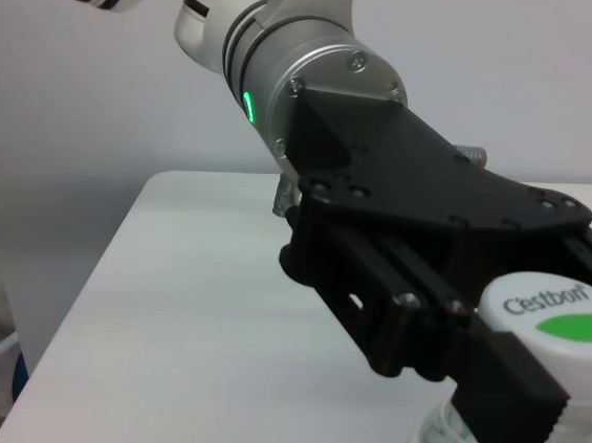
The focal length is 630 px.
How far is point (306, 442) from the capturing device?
38.2 cm

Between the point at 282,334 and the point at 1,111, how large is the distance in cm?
43.1

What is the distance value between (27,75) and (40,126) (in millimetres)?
56

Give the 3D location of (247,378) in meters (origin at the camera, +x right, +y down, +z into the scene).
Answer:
(-0.032, 0.106, 0.430)

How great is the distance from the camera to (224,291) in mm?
519

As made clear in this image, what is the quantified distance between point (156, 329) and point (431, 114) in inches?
14.67

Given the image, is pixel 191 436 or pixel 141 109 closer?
pixel 191 436

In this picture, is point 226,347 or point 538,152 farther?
point 538,152

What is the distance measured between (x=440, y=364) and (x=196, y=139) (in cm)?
57.4

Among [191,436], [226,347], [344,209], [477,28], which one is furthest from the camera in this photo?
[477,28]

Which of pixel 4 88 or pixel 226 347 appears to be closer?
pixel 226 347

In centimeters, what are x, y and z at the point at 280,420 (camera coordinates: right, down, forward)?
(-1.0, 12.4, 39.7)

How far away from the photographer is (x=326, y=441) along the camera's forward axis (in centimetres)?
38.3

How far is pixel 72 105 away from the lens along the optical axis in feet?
2.26

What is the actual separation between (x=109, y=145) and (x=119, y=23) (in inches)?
5.36

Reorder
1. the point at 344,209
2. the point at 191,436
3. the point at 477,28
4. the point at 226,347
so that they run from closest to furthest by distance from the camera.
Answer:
the point at 344,209
the point at 191,436
the point at 226,347
the point at 477,28

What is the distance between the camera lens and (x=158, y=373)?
1.426 ft

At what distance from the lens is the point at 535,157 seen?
69.4cm

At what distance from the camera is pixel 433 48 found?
63.8cm

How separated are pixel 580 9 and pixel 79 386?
0.55 m

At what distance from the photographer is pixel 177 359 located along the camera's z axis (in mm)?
447

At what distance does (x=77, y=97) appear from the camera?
0.68 meters

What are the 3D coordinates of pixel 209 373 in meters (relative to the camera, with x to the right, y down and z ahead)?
(-0.059, 0.103, 0.434)
